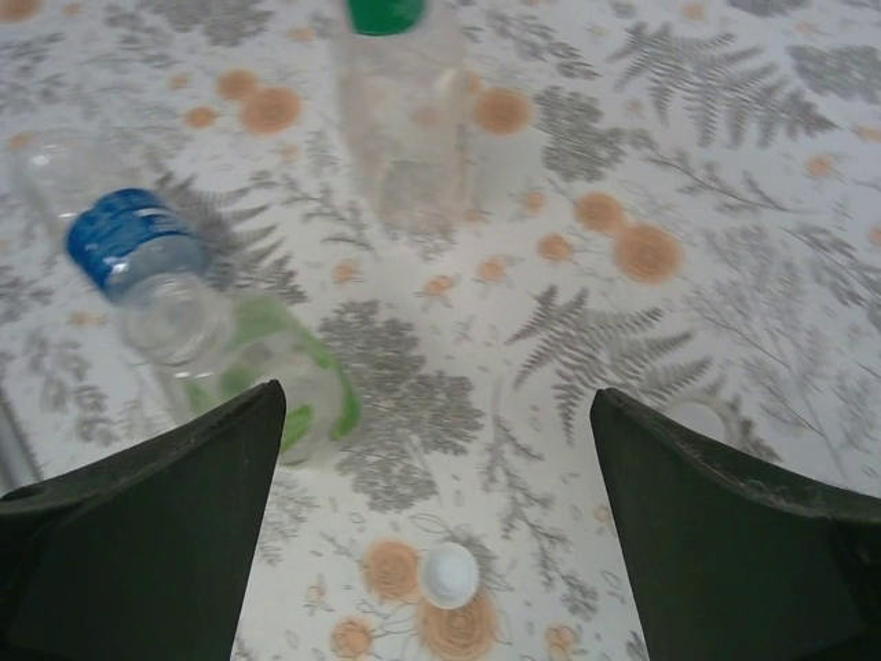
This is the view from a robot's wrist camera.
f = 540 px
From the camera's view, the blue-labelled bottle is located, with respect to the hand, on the left.
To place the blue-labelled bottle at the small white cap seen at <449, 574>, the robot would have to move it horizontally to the right in the image.
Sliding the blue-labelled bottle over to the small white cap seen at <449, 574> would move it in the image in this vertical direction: down.
